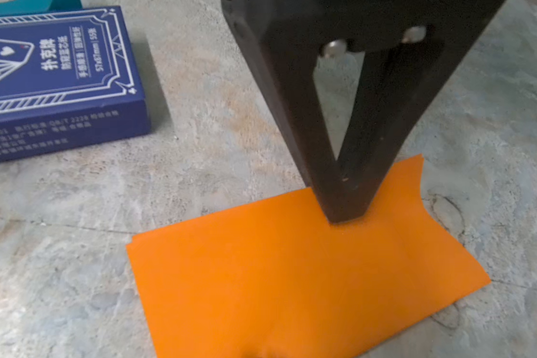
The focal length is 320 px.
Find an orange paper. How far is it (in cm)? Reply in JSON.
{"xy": [267, 283], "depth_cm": 11.2}
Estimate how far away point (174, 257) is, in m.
0.113
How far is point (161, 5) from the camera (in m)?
0.186
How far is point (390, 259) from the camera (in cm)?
12.3
